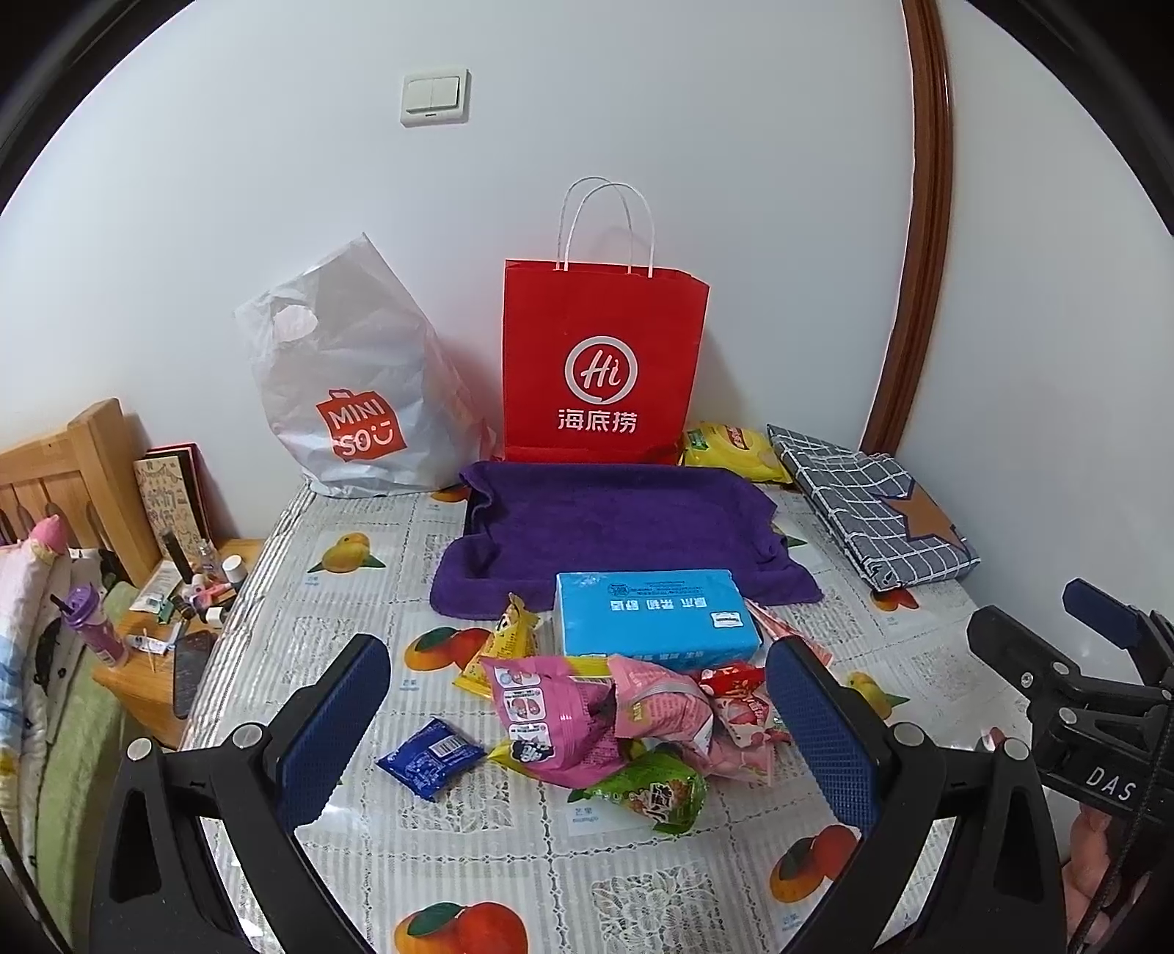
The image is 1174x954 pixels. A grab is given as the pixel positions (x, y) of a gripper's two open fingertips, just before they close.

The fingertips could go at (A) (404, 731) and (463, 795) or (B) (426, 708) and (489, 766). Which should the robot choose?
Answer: A

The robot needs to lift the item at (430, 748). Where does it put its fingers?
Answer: [[401, 734], [466, 792]]

